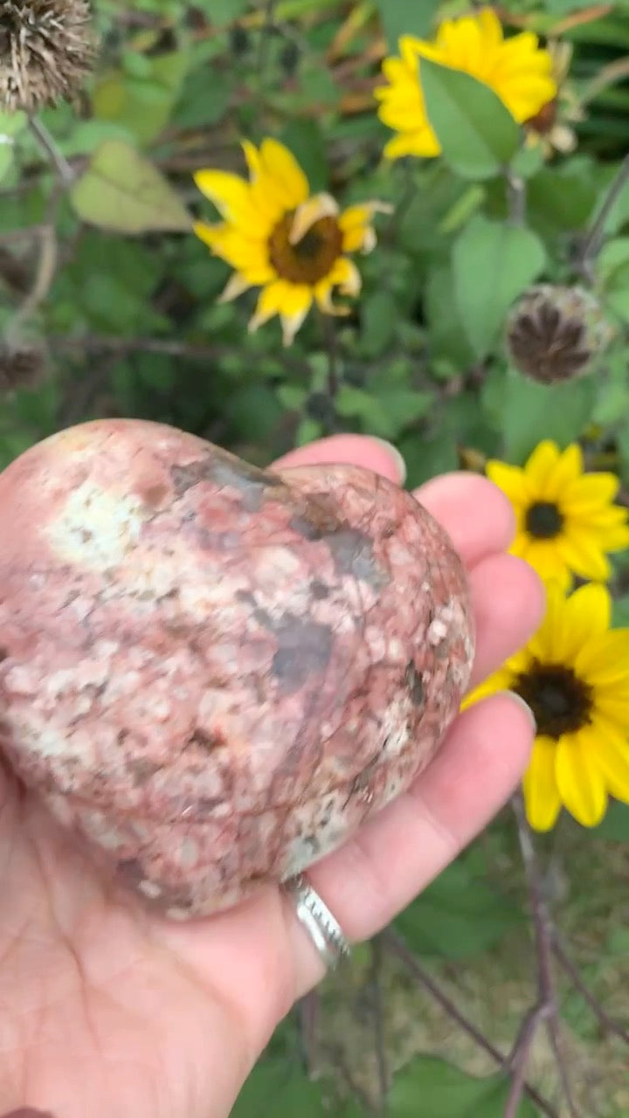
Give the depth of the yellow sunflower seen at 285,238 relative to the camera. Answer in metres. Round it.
Estimated at 0.40 m.

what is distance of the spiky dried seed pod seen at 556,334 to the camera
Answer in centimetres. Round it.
Looks like 35 cm.

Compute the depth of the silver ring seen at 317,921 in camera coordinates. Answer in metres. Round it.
Looks like 0.35 m.

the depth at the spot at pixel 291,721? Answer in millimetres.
Somewhere near 307 mm.

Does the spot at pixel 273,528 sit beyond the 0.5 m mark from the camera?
No

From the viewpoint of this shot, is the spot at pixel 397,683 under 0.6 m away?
Yes

